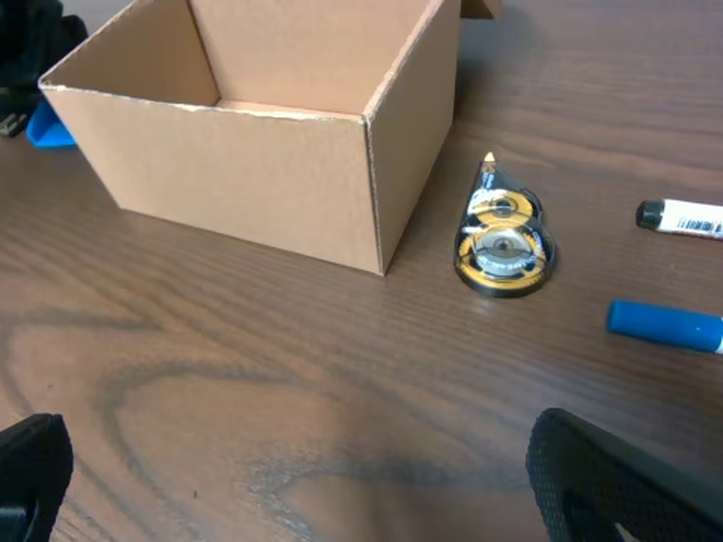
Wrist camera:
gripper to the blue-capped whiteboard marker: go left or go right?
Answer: Right
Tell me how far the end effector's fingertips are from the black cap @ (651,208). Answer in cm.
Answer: 23.6 centimetres
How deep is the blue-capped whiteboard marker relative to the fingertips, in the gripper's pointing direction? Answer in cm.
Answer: 10.4 centimetres
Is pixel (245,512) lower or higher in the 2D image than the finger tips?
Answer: Lower
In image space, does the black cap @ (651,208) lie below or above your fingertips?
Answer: Above
